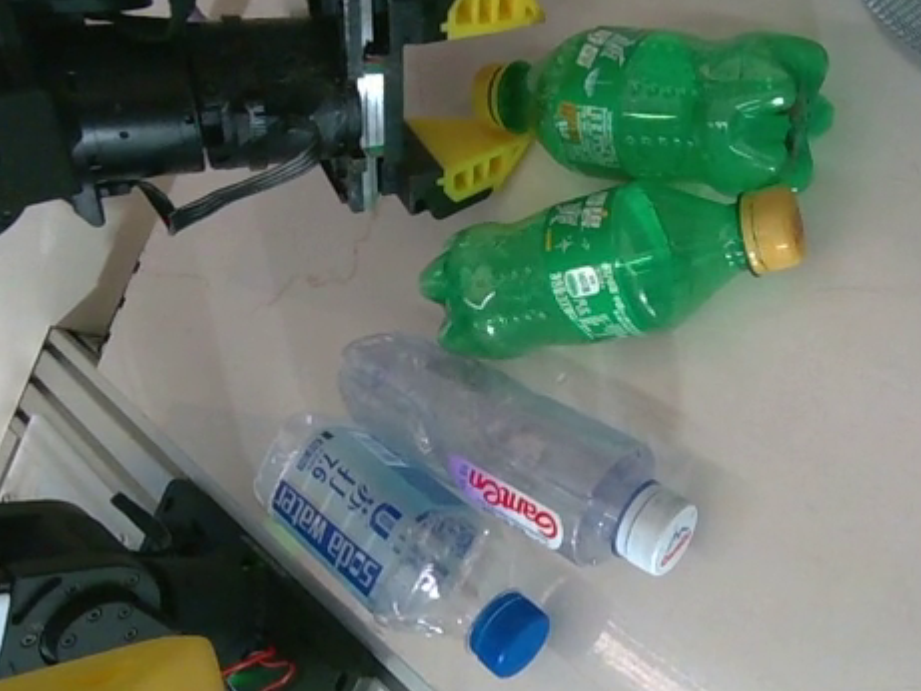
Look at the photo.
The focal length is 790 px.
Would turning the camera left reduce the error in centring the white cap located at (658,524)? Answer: no
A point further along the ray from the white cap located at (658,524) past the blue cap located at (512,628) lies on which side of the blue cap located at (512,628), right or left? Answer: left
